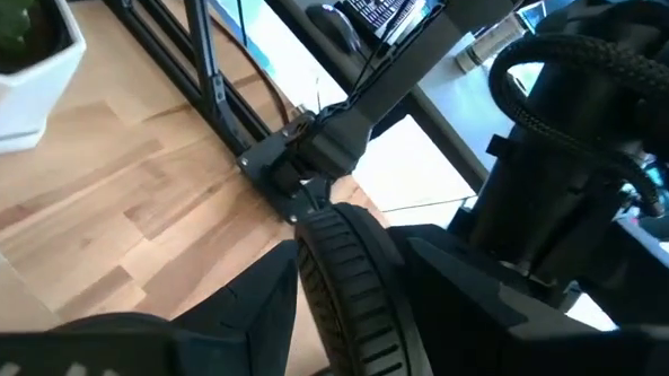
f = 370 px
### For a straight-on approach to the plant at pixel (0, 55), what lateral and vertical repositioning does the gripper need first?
Left: 25.3 cm, up: 5.6 cm

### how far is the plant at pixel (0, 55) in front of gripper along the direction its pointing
19.5 cm

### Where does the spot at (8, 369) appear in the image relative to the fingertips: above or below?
Below

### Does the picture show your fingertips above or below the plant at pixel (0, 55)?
Below

